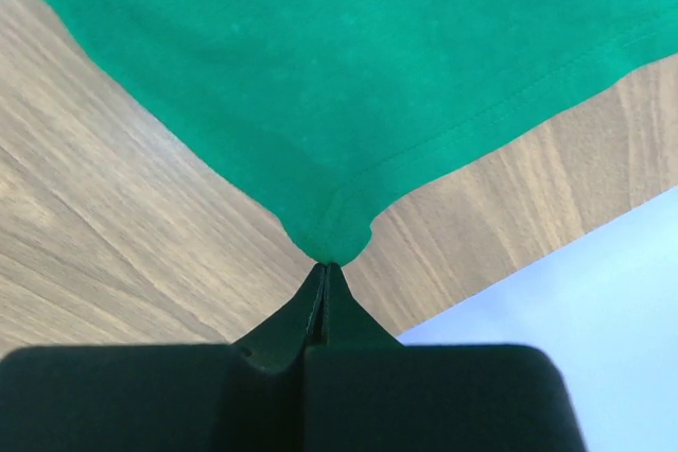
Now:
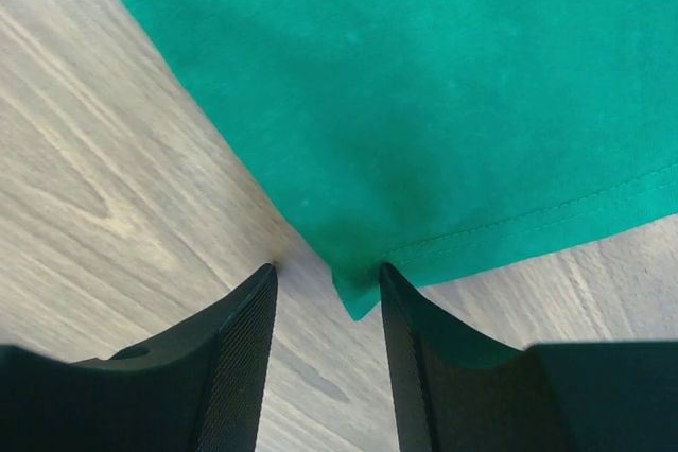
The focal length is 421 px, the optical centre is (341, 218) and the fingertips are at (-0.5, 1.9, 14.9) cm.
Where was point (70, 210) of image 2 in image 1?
out of view
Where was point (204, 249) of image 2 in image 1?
[80, 204]
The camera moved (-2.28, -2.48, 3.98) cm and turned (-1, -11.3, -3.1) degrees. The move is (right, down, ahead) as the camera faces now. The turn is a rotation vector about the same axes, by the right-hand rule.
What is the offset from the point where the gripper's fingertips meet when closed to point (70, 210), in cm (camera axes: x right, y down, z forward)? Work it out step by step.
Match in image 1: out of view, so can't triangulate
Estimated depth ≈ 14.1 cm
Right of the camera = (x - centre x) × depth / focal length = (70 - 341) × 14.1 / 421 = -9.1 cm
Down from the camera = (y - centre y) × depth / focal length = (210 - 218) × 14.1 / 421 = -0.3 cm
From the fingertips = (right, down, depth) - fingertips = (-9.1, -0.3, 14.1) - (-0.5, 1.9, 14.9) = (-8.6, -2.2, -0.8) cm
Is that point where the fingertips would close? no
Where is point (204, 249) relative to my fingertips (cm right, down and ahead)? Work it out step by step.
Match in image 1: (80, 204)
Lens distortion: small
Corrected for the turn = (80, 204) rotated by (1, 11.3, 3.1) degrees = (185, 188)
Disparity in y = 188 - 249 = -61 px
Pixels from centre = 188 - 218 = -30 px
Depth = (focal length × move down - pixels from centre × move ahead) / disparity = (421 × (-2.48) - (-30) × 3.98) / (-61) = (-1044.08 - (-119.4)) / (-61) = -924.68 / (-61) = 15.2 cm
Right of the camera = (x - centre x) × depth / focal length = (204 - 341) × 15.2 / 421 = -4.9 cm
Down from the camera = (y - centre y) × depth / focal length = (249 - 218) × 15.2 / 421 = 1.1 cm
From the fingertips = (right, down, depth) - fingertips = (-4.9, 1.1, 15.2) - (-0.5, 1.9, 14.9) = (-4.4, -0.8, 0.3) cm
Is that point where the fingertips would close? maybe
